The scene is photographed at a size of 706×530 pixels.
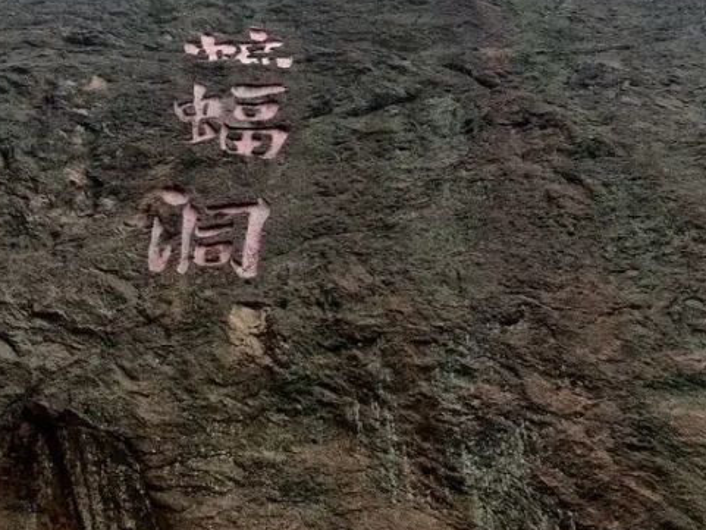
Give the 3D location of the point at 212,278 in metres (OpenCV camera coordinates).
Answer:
(-0.71, 0.07, 4.44)

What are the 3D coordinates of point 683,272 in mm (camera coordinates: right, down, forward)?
(1582, 21, 4536)

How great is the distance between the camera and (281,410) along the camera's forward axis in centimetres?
393

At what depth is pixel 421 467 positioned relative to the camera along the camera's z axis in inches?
150

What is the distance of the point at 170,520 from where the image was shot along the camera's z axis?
3565mm

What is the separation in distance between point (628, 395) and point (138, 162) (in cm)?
283

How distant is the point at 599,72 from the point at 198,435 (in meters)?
3.68

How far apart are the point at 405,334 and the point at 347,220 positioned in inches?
31.9

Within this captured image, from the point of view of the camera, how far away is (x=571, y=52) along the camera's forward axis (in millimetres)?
6142

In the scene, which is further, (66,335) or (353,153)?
(353,153)

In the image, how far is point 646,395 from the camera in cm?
402

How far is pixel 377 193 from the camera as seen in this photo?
4.90 m

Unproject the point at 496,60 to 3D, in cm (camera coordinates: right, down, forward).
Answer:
(95, -136, 594)

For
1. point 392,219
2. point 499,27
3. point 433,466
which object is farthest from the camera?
point 499,27

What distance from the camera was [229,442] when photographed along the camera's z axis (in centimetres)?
379

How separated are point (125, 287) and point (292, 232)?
934 millimetres

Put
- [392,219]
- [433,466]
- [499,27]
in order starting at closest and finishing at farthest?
[433,466]
[392,219]
[499,27]

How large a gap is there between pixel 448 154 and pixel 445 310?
1.19m

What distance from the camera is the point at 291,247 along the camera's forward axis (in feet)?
15.2

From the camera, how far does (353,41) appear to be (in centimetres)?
610

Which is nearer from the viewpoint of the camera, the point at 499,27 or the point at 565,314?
the point at 565,314

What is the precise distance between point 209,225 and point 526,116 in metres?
2.04
